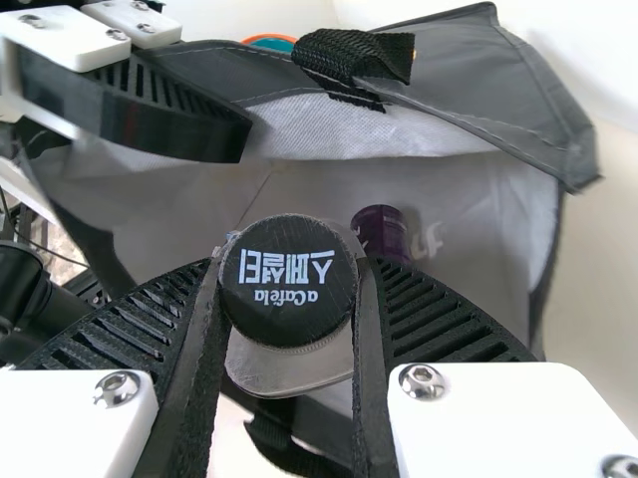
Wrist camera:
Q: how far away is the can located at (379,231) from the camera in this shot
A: 13.8 in
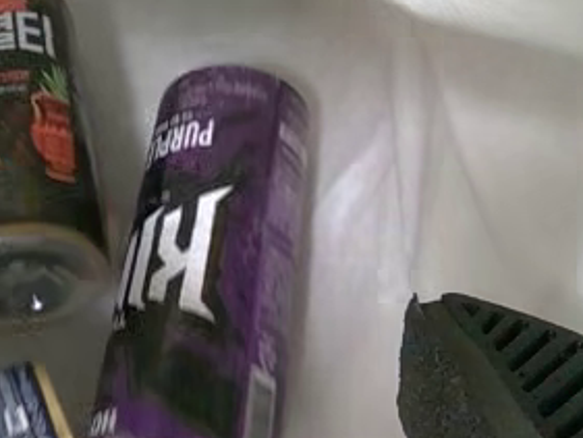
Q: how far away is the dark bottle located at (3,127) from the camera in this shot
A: 10.0 in
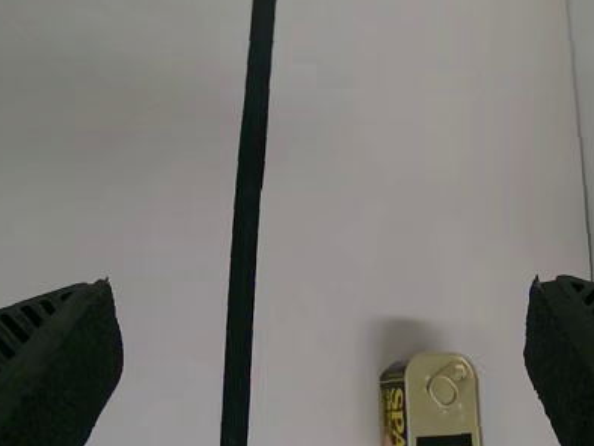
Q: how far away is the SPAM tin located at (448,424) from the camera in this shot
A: 14.9 in
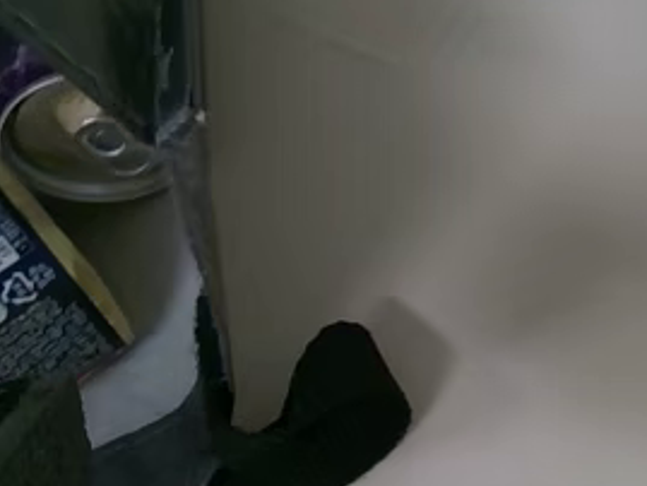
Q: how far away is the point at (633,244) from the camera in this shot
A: 8.1 in
